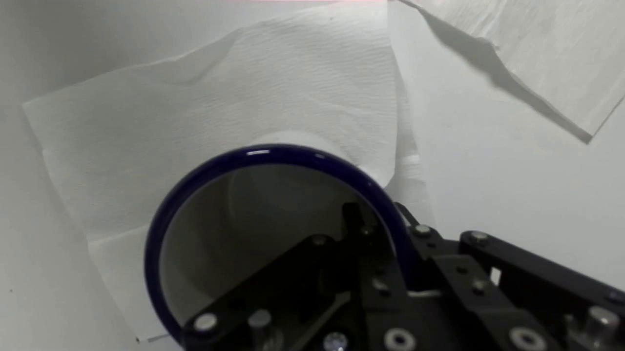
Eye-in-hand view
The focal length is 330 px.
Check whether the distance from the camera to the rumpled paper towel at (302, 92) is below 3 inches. nope
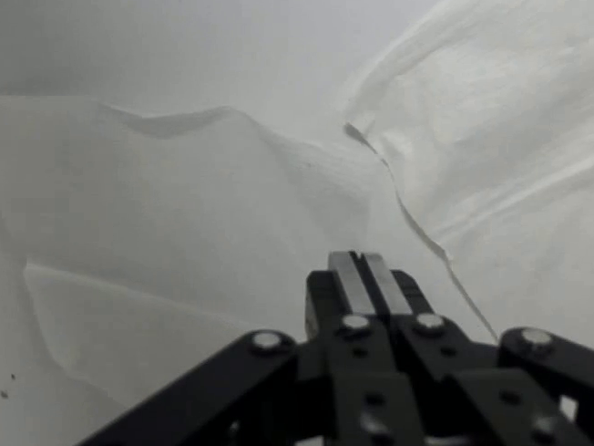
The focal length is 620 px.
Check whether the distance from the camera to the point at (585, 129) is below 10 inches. yep
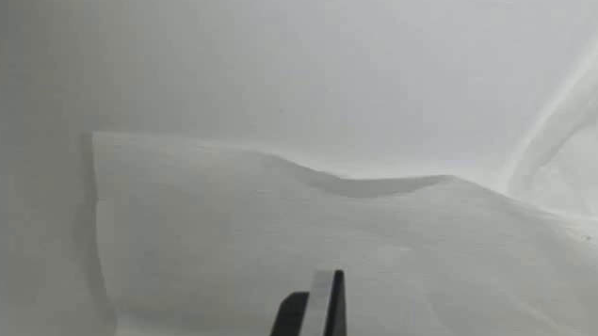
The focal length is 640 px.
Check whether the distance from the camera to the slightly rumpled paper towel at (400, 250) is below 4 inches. nope
